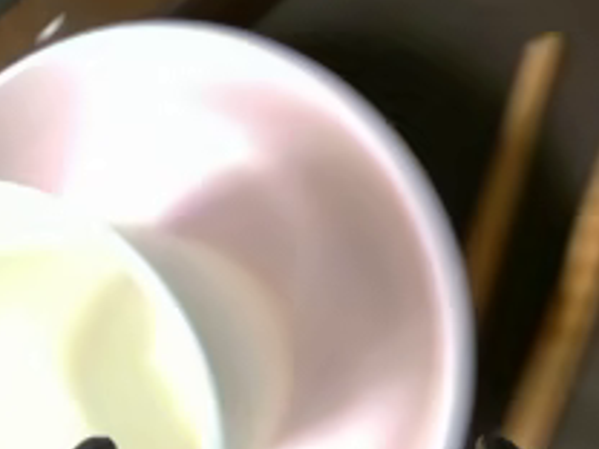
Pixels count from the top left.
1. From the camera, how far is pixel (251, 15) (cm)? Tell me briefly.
21.9 cm or so.
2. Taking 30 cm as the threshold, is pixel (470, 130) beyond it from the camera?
no
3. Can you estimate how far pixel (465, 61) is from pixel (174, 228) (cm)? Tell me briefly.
Around 7.5 cm.
